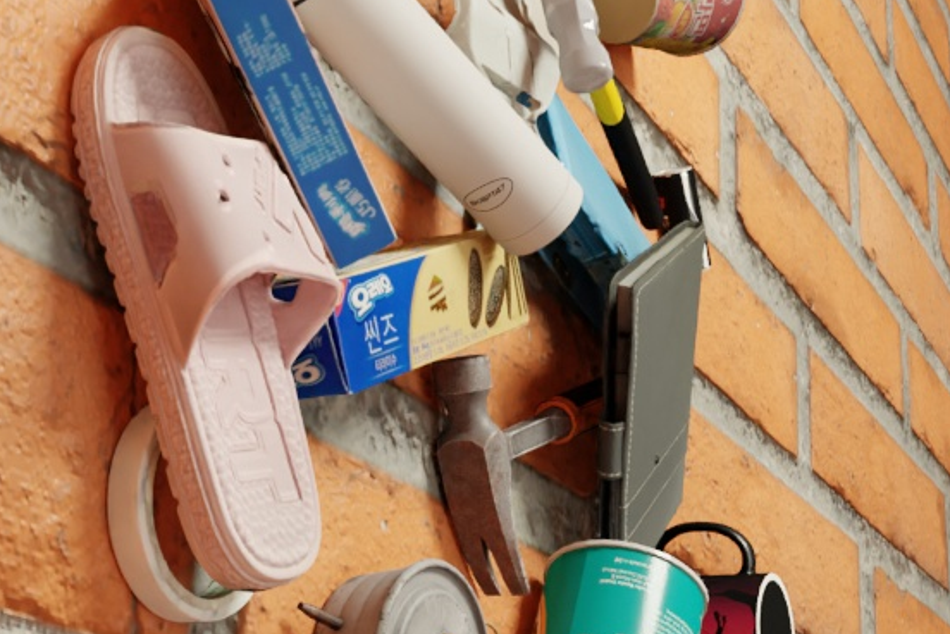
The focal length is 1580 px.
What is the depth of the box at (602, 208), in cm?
103.3
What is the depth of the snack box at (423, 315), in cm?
78.9
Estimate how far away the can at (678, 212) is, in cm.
122.8
